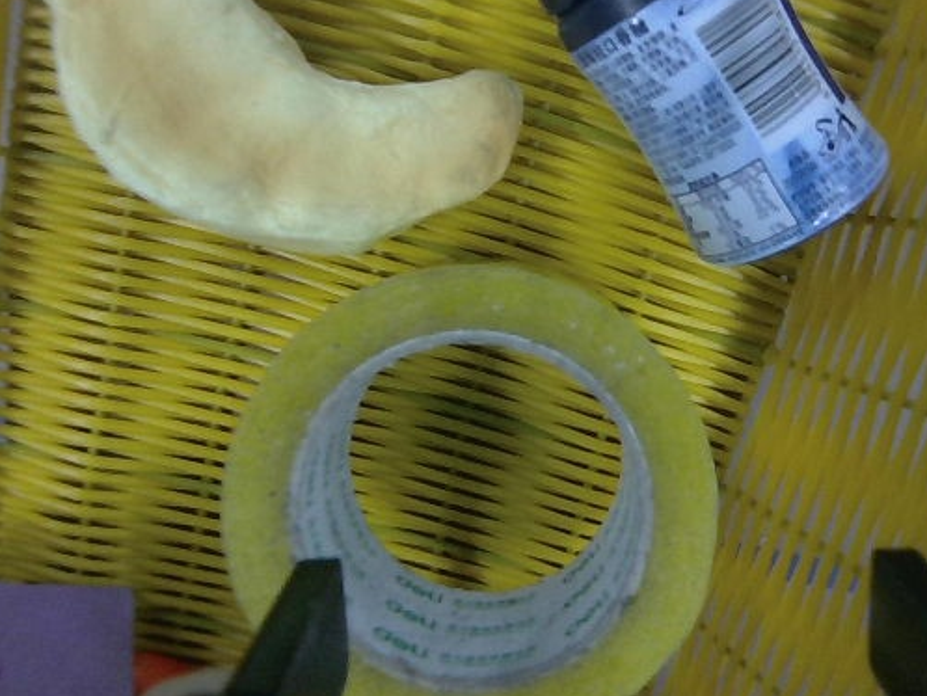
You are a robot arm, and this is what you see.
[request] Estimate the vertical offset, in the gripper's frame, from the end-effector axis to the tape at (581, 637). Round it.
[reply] down by 3 centimetres
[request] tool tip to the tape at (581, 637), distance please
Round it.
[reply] approx. 5 centimetres
